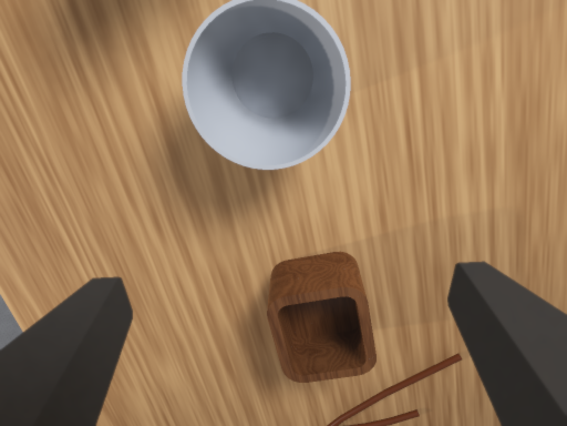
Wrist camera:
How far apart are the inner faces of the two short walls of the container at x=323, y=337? Approximately 60mm.
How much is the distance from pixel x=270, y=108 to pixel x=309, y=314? Approximately 155mm.
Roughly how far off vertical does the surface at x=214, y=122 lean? Approximately 11 deg.
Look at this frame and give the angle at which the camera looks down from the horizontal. Approximately 66 deg.
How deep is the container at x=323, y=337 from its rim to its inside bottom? Approximately 38mm.
